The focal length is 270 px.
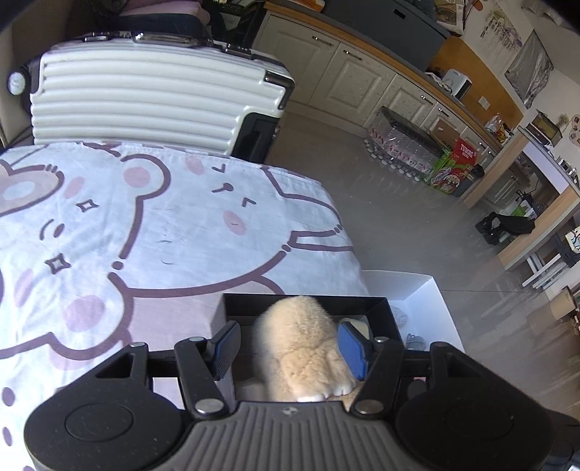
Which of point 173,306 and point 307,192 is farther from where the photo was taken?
point 307,192

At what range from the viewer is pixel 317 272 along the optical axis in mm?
389

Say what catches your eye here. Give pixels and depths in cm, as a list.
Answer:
- white suitcase (145, 98): 33.1 cm
- plush (305, 344): 22.7 cm

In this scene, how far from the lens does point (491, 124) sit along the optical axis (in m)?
1.827

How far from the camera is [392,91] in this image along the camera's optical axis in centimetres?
114.9

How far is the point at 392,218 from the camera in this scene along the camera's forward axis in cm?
96.9

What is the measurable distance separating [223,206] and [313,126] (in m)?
1.026

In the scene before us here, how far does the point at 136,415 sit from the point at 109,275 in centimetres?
26.8

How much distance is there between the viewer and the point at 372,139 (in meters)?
1.252

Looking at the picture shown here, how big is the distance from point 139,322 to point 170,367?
195 millimetres

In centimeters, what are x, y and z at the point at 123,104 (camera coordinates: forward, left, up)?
(32.5, 27.2, 26.5)

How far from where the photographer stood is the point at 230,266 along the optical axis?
336 millimetres

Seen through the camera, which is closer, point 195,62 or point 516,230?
point 195,62

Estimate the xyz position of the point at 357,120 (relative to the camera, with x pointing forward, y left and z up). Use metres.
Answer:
(1.288, -0.369, 0.786)

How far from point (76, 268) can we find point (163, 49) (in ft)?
1.136

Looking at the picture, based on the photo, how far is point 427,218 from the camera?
3.703ft

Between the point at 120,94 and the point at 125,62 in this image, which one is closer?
the point at 125,62

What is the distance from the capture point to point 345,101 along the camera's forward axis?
1188 millimetres
